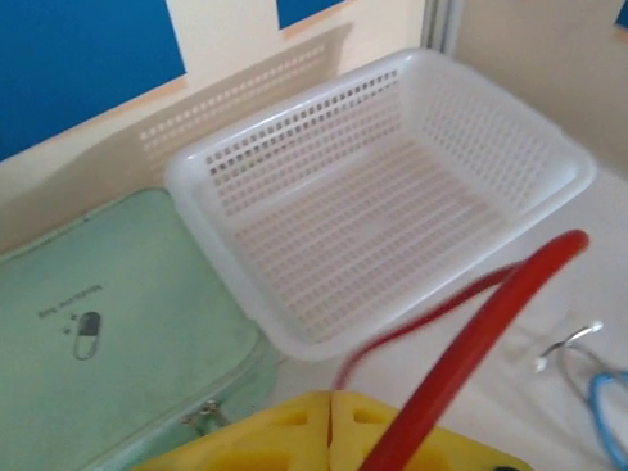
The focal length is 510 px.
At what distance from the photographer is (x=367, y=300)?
499 mm

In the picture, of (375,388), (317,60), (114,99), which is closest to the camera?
(375,388)

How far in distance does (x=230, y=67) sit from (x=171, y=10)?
100 millimetres

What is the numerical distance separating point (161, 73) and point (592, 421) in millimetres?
522

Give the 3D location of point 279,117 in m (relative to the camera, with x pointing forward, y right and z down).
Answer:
(0.533, -0.037, -0.125)

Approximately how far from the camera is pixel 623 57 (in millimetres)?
576

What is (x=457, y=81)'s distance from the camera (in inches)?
22.15

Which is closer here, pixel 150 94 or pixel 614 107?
pixel 150 94

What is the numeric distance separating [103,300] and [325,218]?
0.248 metres

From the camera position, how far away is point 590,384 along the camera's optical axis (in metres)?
0.432

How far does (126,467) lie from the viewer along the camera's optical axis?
0.358 meters

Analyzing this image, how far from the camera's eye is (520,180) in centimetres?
53.4

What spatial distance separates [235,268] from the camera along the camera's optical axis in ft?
1.367

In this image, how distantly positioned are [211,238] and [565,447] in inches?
13.60

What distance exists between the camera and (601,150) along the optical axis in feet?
2.168

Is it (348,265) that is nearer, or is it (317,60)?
(348,265)

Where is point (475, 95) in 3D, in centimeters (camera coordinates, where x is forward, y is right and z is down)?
(55.1, 17.8, -15.4)
